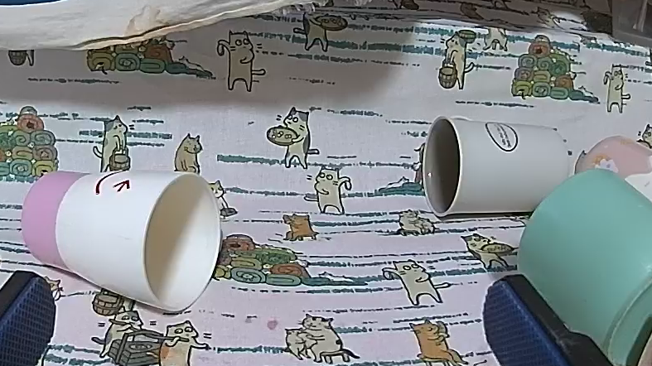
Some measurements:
Input: Camera-to-teal cup at pixel 601,253 range? In centimetres, please.
Output: 20.7 centimetres
Input: I'd like to know the width of the white cup at pixel 142,234. In centimetres, please.
Output: 6.6 centimetres
